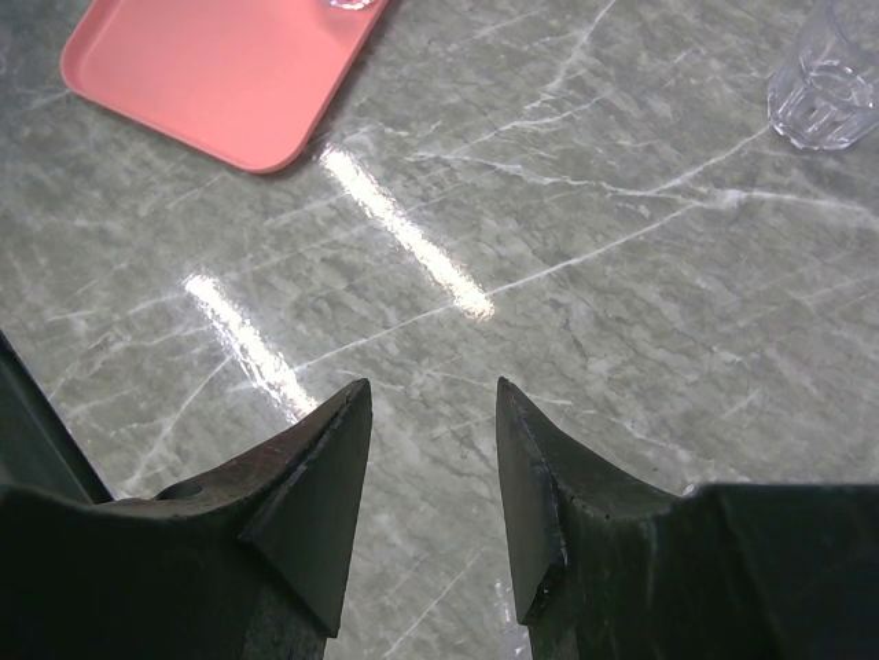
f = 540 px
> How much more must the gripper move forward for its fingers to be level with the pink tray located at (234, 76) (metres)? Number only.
0.322
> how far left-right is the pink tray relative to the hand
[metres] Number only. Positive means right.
-0.160
